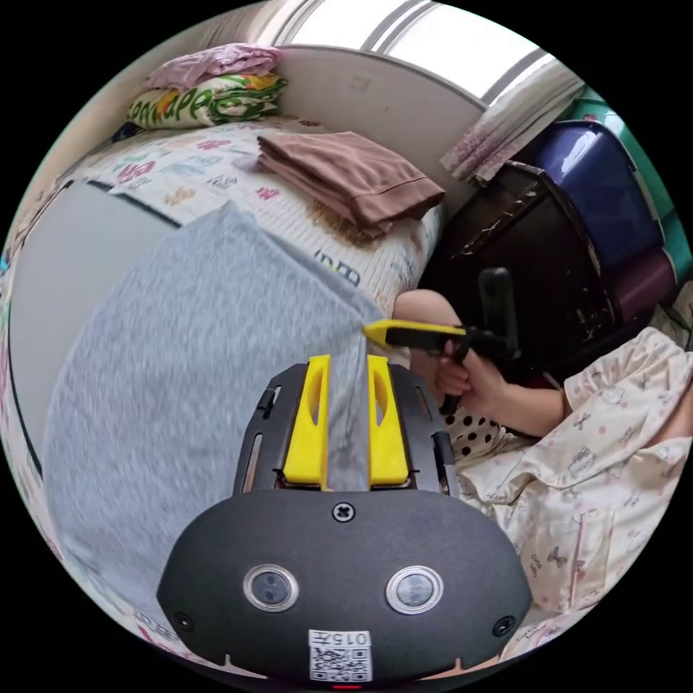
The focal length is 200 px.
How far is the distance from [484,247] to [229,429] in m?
0.647

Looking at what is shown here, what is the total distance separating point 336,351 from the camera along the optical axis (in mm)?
217

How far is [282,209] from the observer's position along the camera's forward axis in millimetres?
292

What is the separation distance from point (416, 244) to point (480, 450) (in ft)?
1.473

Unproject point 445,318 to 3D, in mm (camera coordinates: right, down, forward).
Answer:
(151, -53, 291)

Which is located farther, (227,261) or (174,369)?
(227,261)

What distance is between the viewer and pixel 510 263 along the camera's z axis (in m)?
0.368

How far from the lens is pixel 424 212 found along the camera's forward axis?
40.7 cm

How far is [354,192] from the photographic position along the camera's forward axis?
29.8 cm

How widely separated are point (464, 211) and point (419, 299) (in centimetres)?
75.1

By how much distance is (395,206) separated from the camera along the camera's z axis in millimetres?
335

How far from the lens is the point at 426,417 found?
8.0cm

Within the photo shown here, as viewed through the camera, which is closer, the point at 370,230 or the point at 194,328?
the point at 194,328

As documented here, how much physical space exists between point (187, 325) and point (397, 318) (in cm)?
28.1

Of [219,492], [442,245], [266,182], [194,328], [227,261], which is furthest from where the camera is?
[442,245]

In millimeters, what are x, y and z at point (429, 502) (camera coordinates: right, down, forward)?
(23, 43, 46)

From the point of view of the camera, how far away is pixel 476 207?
1.875ft

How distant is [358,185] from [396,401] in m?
0.408

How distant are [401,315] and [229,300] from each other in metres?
0.241

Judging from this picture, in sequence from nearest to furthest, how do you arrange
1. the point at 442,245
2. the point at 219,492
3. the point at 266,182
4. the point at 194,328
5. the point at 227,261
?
the point at 219,492 → the point at 194,328 → the point at 227,261 → the point at 266,182 → the point at 442,245

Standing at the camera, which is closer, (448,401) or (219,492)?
(219,492)

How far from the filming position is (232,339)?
0.182 m

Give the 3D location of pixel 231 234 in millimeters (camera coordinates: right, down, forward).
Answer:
(-162, -164, 225)
